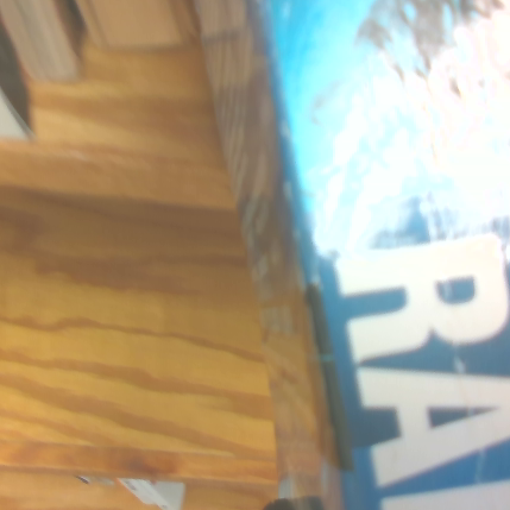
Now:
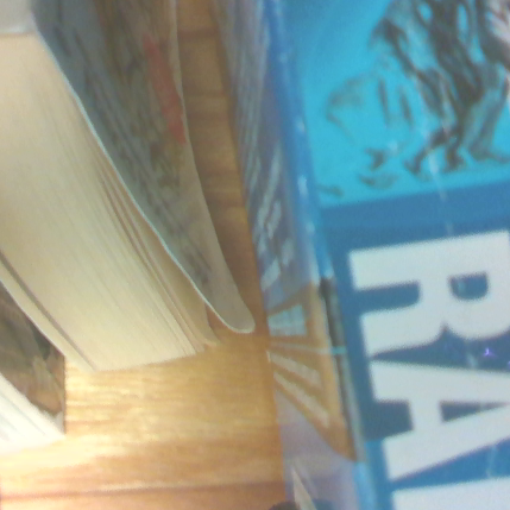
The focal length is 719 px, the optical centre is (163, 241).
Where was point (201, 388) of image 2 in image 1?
[180, 69]
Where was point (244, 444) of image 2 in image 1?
[205, 103]
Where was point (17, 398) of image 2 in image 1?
[52, 11]
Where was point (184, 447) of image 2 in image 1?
[163, 99]
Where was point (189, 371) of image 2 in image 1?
[173, 59]
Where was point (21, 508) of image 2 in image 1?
[45, 111]
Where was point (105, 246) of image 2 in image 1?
out of view
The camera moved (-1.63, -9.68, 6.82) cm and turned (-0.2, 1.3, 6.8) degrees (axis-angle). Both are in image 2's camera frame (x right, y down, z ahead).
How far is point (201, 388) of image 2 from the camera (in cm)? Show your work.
Same point in image 1: (180, 69)
Lens distortion: small
Corrected for the turn = (180, 69) rotated by (0.2, -1.3, -6.8) degrees = (143, 67)
Parallax in y = 67 − 388 = -321 px
Pixels from centre = 67 − 241 = -174 px
Depth = (focal length × move down − pixels from centre × move ahead) ÷ parallax = (719 × (-9.68) − (-174) × 6.82) ÷ (-321) = (-6959.92 − (-1186.68)) ÷ (-321) = -5773.24 ÷ (-321) = 18.0 cm
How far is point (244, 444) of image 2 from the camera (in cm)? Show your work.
Same point in image 1: (205, 103)
Lens distortion: small
Corrected for the turn = (205, 103) rotated by (0.2, -1.3, -6.8) degrees = (172, 97)
Parallax in y = 97 − 444 = -347 px
Pixels from centre = 97 − 241 = -144 px
Depth = (focal length × move down − pixels from centre × move ahead) ÷ parallax = (719 × (-9.68) − (-144) × 6.82) ÷ (-347) = (-6959.92 − (-982.08)) ÷ (-347) = -5977.84 ÷ (-347) = 17.2 cm
